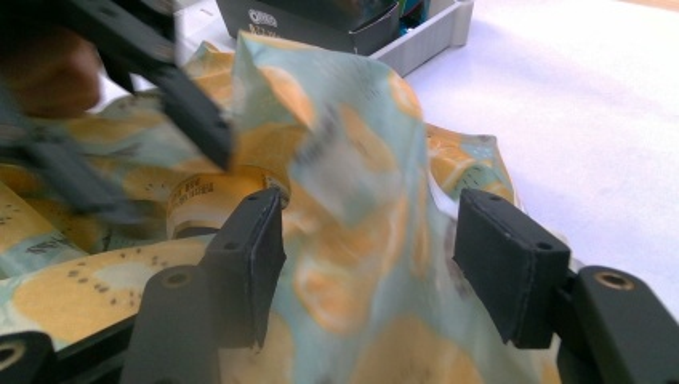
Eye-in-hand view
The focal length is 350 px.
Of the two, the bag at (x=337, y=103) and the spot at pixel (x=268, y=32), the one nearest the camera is the bag at (x=337, y=103).
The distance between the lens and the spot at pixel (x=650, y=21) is 283 mm.
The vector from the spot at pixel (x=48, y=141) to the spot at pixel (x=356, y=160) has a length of 100 mm.
